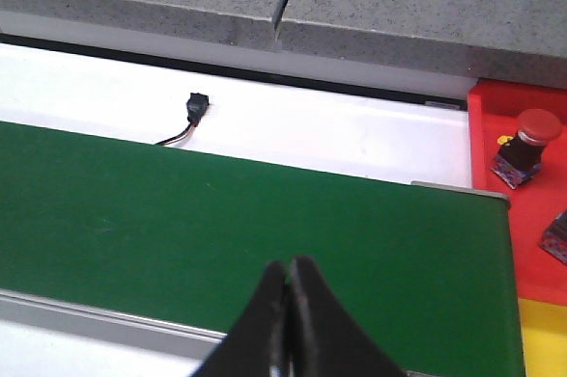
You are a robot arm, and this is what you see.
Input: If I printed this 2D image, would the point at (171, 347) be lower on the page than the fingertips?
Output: yes
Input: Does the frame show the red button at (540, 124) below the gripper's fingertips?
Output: no
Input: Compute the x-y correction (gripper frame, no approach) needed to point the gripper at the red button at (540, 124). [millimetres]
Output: right by 219 mm; down by 42 mm
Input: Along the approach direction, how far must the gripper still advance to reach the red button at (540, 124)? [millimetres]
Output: about 311 mm
